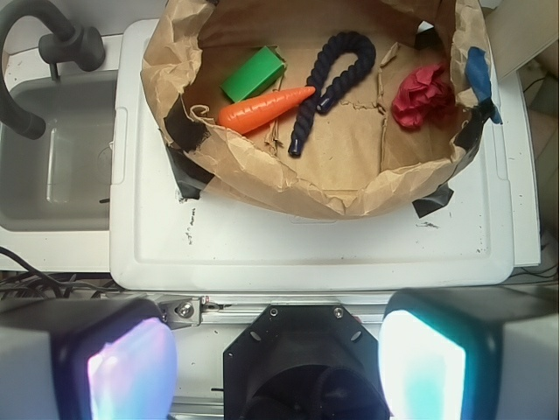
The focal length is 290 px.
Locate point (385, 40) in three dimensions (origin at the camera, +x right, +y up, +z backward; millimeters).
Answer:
(122, 178, -284)

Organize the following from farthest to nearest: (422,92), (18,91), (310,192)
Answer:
(18,91) > (422,92) > (310,192)

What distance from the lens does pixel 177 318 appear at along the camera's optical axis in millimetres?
263

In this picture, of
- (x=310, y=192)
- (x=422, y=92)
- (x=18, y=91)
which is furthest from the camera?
(x=18, y=91)

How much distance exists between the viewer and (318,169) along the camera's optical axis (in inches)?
10.93

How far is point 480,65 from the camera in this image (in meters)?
0.185

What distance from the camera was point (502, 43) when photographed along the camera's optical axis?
26.8 cm

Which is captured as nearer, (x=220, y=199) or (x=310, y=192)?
(x=310, y=192)

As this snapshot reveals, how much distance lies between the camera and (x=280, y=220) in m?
0.278

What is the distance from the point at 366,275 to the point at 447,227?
0.094 m

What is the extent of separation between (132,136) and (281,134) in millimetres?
151

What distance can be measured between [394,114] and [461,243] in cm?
14.2

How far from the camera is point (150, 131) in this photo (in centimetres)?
29.0

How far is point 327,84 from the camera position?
0.284 meters

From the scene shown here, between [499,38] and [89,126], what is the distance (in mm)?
467

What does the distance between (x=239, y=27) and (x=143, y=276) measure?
0.266 m

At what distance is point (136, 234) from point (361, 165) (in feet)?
0.752

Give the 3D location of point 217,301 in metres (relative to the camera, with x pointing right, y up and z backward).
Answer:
(-0.046, -0.083, -0.273)

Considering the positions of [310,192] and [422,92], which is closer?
[310,192]

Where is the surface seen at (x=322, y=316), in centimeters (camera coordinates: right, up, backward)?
(5.0, -9.1, -25.4)

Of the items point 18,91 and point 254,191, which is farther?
point 18,91

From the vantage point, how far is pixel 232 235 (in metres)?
0.278

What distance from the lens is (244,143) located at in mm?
163
